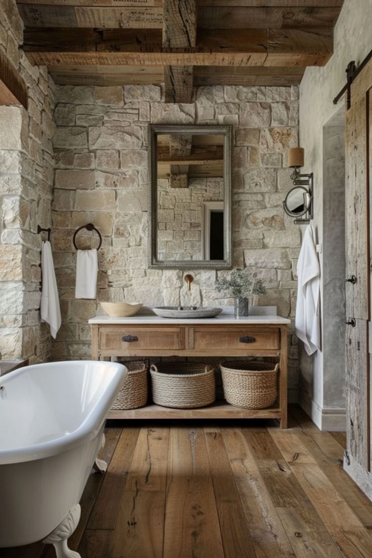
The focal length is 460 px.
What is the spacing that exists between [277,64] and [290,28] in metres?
0.25

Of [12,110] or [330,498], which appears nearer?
[330,498]

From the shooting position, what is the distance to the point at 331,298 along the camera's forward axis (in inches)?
132

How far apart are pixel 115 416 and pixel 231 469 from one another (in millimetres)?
1077

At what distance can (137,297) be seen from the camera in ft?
13.0

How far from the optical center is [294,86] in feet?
13.2

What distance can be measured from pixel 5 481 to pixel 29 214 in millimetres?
2331

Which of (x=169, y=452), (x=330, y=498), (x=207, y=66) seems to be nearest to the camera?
(x=330, y=498)

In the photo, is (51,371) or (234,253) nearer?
(51,371)

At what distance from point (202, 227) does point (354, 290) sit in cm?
170

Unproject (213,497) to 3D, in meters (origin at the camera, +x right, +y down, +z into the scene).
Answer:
(0.14, 1.10, 2.31)

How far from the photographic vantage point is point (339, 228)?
11.0 feet

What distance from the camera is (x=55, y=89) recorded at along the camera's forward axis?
395cm

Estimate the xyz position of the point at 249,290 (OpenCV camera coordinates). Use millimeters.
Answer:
(526, 99, 3789)

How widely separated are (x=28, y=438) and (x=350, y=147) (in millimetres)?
2379

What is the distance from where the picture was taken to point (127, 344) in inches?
135

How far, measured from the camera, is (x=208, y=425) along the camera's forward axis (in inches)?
138

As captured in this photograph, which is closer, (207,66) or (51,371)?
(51,371)

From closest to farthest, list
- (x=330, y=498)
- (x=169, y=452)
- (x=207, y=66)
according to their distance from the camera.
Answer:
1. (x=330, y=498)
2. (x=169, y=452)
3. (x=207, y=66)

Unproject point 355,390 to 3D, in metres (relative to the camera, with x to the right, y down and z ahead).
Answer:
(0.93, 0.61, 2.51)

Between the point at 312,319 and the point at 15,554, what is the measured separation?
244cm

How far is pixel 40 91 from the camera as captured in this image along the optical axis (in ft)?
11.7

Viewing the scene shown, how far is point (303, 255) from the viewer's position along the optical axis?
3.55 m
